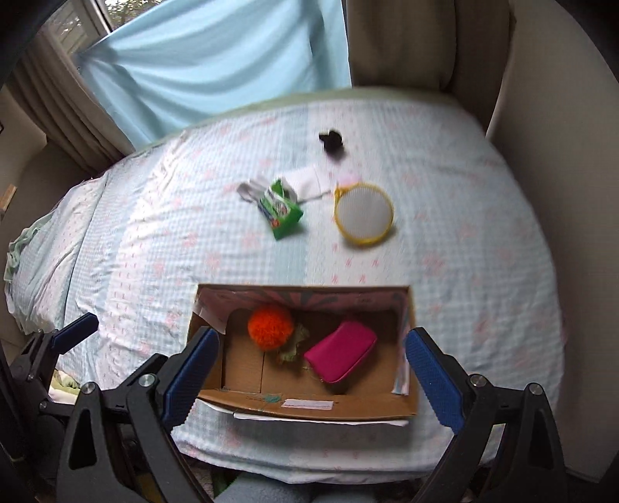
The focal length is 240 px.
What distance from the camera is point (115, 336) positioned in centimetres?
45.0

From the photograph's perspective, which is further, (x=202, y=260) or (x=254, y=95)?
(x=254, y=95)

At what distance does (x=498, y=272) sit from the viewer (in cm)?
34.6

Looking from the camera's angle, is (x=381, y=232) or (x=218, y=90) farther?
(x=218, y=90)

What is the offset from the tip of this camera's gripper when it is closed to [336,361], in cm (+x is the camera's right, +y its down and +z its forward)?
(3.6, 10.0, 18.6)

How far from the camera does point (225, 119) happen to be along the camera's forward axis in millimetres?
692

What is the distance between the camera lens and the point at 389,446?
0.896 ft

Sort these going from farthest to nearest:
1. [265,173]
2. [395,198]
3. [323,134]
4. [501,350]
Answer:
1. [265,173]
2. [323,134]
3. [395,198]
4. [501,350]

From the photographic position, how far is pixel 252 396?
0.308 meters

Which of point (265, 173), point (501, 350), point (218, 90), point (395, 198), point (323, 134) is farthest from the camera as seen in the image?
point (218, 90)

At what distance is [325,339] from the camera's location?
33.2 centimetres

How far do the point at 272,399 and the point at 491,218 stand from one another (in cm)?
53.0

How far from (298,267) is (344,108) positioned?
512 millimetres

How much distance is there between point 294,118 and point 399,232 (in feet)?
1.556

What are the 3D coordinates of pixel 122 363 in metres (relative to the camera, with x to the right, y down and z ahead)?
(-0.470, 0.246, 0.415)

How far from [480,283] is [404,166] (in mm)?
304

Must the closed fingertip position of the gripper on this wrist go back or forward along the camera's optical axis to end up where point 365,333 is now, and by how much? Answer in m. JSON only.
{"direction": "forward", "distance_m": 0.193}

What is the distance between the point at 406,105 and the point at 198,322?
2.547 feet

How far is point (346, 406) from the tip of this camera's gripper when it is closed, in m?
0.205

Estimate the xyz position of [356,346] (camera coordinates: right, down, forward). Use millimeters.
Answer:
(66, 115, 318)

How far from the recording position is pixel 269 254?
0.458 m

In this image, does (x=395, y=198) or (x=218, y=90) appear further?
(x=218, y=90)

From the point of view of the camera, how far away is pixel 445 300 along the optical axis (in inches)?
13.97

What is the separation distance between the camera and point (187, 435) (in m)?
0.325

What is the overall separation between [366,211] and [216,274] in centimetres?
32.0

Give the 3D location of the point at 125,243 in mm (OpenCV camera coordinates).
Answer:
(-573, -65, 570)

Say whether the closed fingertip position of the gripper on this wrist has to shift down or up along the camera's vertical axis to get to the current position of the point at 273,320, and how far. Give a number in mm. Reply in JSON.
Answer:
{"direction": "down", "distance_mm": 45}
